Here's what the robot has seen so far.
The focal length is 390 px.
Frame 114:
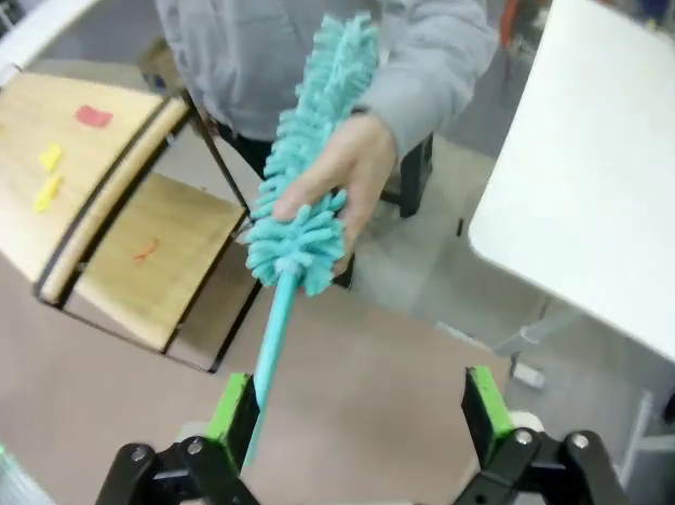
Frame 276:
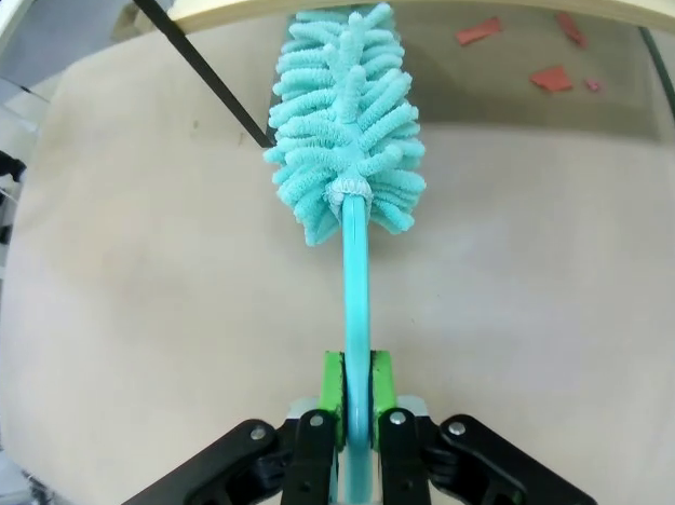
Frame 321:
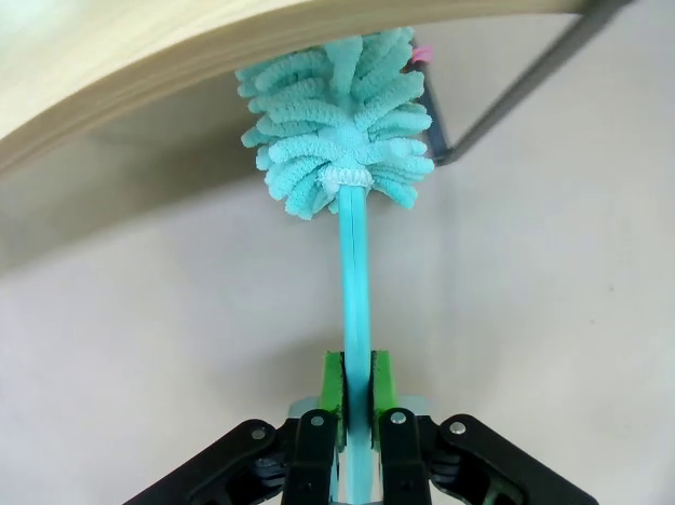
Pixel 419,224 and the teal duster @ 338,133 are 8.4 centimeters apart.
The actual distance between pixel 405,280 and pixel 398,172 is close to 7.3 centimeters.
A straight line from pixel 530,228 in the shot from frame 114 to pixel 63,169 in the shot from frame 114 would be 61.6 centimeters long.
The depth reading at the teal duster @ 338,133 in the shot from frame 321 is 13.7 centimeters.
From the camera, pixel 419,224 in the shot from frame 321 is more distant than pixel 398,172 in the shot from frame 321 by 5.6 centimeters.
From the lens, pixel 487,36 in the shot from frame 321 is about 19.9 centimeters away.
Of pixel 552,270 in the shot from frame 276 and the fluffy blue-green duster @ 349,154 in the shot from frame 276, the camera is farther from pixel 552,270 in the shot from frame 276.
